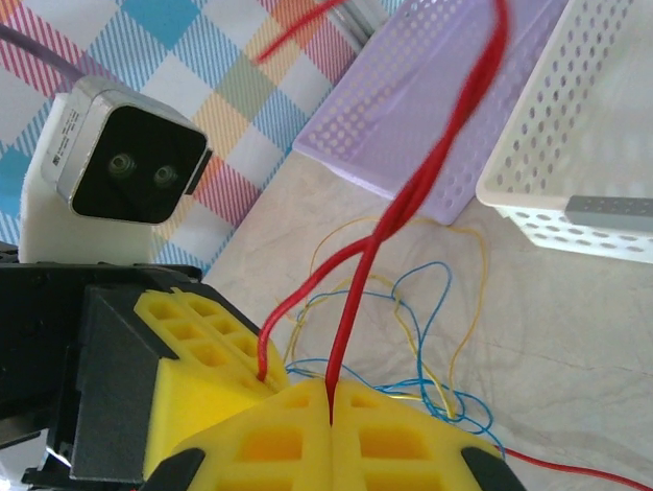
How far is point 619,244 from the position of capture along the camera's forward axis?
0.251 metres

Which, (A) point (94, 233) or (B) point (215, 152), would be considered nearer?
(A) point (94, 233)

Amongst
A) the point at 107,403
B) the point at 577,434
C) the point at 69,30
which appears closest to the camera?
the point at 107,403

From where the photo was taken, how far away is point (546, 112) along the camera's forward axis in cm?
30.8

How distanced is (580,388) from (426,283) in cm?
15.1

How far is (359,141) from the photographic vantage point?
578mm

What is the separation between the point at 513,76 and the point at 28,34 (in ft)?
2.078

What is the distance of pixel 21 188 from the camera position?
599mm

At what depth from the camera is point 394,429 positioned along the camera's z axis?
0.071 metres

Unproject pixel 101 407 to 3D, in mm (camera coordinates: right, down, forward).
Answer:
(-67, 49, 121)

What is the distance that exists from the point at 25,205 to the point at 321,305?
0.347 metres

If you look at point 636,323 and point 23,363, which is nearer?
point 23,363

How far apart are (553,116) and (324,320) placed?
11.15 inches

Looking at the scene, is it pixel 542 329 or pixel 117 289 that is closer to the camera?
pixel 117 289

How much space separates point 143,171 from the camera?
140mm

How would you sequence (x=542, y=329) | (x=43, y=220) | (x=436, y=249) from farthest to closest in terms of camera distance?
(x=436, y=249), (x=542, y=329), (x=43, y=220)

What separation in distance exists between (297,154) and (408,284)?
413 mm

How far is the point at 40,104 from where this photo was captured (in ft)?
1.936

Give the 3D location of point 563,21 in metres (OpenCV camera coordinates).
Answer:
(0.178, -0.168, 0.307)

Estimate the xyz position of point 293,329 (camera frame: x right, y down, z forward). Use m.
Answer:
(-0.038, 0.097, 0.472)

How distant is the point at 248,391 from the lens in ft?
0.384

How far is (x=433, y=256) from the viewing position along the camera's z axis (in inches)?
15.20

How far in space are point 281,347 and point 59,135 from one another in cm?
37.4
